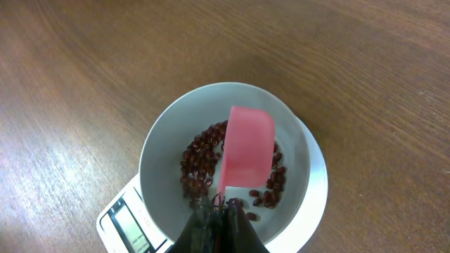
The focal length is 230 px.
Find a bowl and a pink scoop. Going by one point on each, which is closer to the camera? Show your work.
Bowl: pixel (200, 109), depth ≈ 19.5 cm
Pink scoop: pixel (250, 127), depth ≈ 11.3 cm
Compare the depths: 11.3 < 19.5
Answer: pink scoop
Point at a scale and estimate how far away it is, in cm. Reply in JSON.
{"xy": [130, 234], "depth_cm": 22.2}
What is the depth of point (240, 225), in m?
0.069
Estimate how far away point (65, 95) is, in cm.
34.5
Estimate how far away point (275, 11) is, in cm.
30.1
